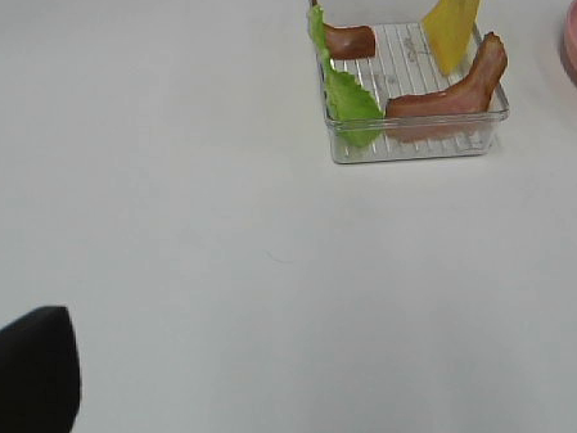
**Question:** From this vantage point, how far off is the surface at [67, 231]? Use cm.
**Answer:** Close to 45.2 centimetres.

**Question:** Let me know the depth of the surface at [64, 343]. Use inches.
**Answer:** Its depth is about 4.7 inches.

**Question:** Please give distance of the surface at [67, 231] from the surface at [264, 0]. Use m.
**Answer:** My estimate is 0.304 metres.

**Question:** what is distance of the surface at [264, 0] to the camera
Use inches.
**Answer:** It's 24.2 inches away.

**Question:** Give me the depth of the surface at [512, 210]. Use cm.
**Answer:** Estimated at 45.0 centimetres.

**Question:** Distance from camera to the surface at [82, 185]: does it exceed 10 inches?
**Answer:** yes

